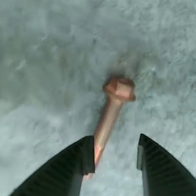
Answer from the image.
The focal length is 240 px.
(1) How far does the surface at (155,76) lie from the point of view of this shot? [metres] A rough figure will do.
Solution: approx. 0.15 m
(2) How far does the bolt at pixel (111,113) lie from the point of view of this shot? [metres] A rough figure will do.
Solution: approx. 0.15 m
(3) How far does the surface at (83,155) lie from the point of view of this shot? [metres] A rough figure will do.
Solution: approx. 0.12 m
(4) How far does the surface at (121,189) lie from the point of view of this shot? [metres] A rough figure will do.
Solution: approx. 0.19 m
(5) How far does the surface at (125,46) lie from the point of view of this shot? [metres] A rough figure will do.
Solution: approx. 0.14 m
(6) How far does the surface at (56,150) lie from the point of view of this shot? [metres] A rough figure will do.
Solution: approx. 0.17 m
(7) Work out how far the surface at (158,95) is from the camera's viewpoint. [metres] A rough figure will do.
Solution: approx. 0.16 m
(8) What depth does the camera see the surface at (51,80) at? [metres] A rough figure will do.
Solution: approx. 0.15 m
